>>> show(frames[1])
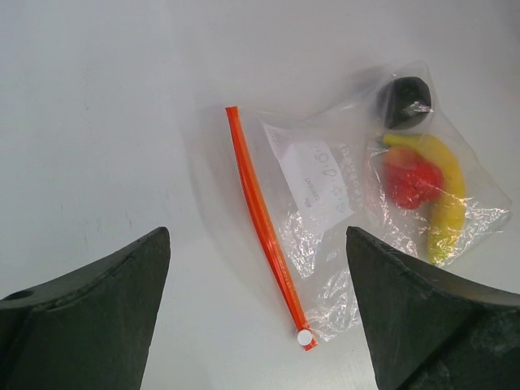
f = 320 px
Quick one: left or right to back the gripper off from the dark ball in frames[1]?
Left
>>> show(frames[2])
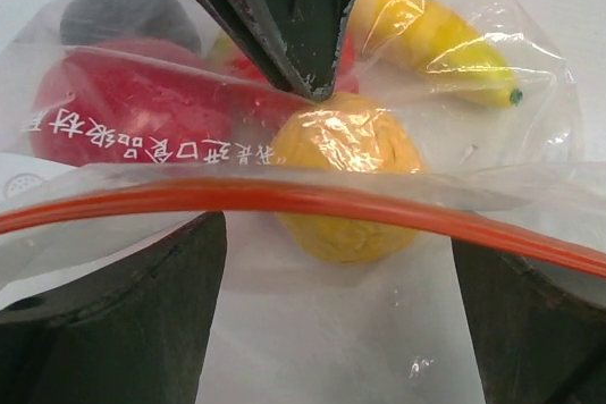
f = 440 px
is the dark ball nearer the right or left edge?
Left
